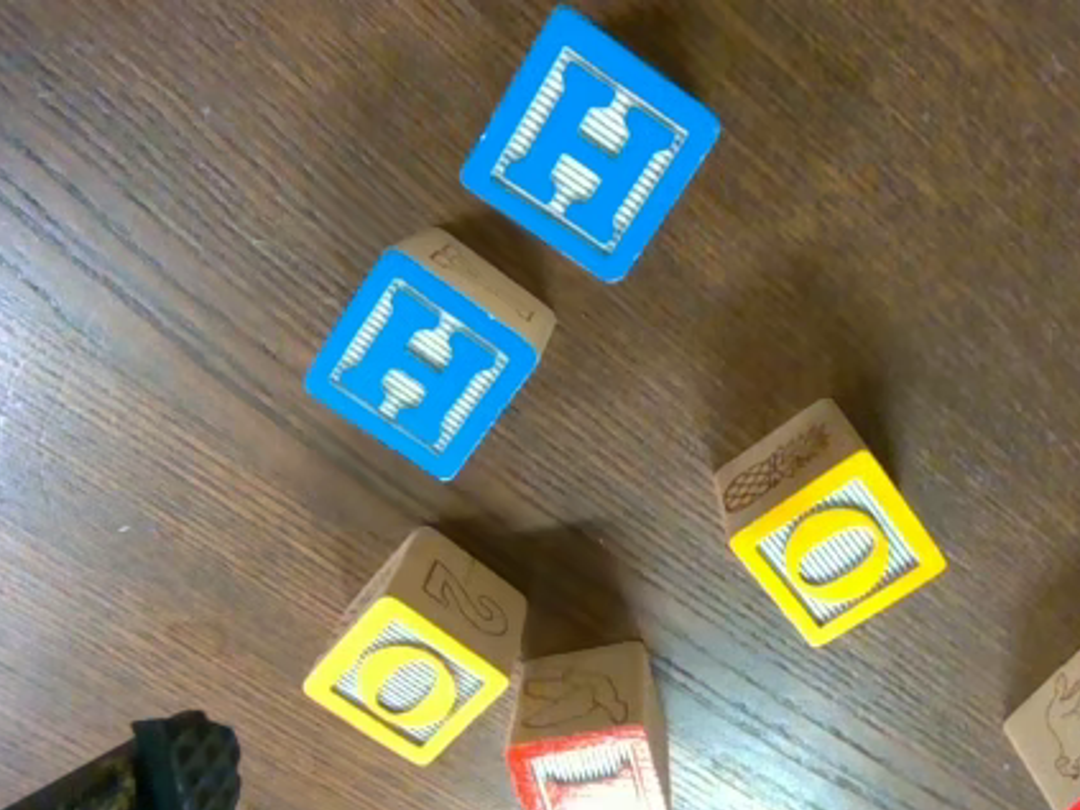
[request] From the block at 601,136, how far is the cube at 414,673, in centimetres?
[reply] Around 10.4 centimetres
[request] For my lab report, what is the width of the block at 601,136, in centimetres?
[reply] Around 3.0 centimetres
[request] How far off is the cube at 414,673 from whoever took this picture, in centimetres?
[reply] Around 16.1 centimetres
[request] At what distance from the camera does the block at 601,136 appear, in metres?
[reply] Around 0.125 metres
